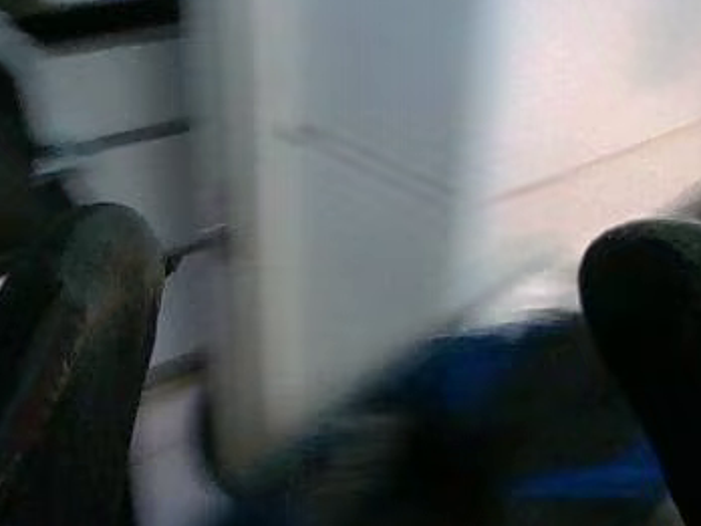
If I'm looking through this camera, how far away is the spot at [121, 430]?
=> Approx. 8.3cm
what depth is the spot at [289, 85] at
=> Approx. 37.3cm
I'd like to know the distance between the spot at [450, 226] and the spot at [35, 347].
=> Approx. 26.9cm
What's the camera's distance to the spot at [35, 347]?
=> Approx. 6.7cm
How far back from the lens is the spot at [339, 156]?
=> Approx. 36.0cm
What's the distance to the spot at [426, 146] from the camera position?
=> Approx. 31.6cm
